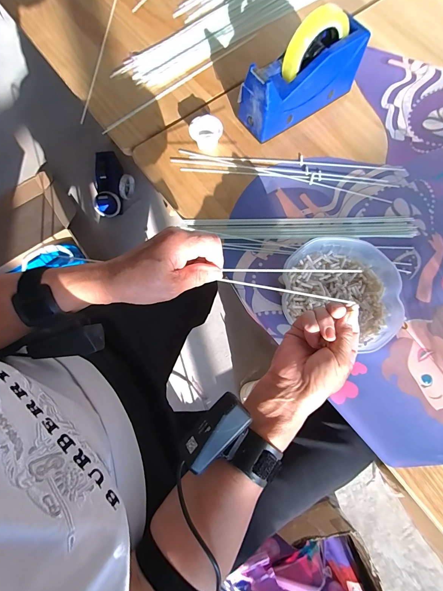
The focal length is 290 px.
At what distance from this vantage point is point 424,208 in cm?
46.1

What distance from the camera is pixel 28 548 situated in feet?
0.502

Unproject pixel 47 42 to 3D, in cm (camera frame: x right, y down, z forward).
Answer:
(-34.6, -50.4, 58.2)

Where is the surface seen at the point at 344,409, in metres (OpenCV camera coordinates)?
(0.165, 0.152, 0.382)

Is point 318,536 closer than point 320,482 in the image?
No

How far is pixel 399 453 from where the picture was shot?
35.9 centimetres

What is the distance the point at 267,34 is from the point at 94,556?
79.7cm

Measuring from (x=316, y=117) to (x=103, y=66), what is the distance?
16.49 inches

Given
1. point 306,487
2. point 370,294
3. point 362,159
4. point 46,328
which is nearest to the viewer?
point 46,328

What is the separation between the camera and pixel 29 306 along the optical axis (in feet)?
0.877

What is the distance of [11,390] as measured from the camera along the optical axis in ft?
0.656

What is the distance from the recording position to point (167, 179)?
1.584ft

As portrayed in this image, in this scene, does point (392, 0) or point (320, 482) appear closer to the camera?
point (320, 482)

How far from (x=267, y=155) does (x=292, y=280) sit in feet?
0.757

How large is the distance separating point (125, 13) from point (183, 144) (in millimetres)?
376

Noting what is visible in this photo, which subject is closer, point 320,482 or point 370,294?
point 320,482

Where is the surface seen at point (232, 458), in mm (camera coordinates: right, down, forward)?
(11, 149, 262)

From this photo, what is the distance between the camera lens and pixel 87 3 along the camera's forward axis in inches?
23.80

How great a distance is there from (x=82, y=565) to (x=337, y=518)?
738 mm

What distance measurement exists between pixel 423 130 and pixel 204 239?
1.614 feet

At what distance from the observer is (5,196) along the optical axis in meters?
1.065

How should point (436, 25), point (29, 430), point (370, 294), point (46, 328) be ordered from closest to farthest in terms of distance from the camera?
1. point (29, 430)
2. point (46, 328)
3. point (370, 294)
4. point (436, 25)

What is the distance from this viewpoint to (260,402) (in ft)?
0.933
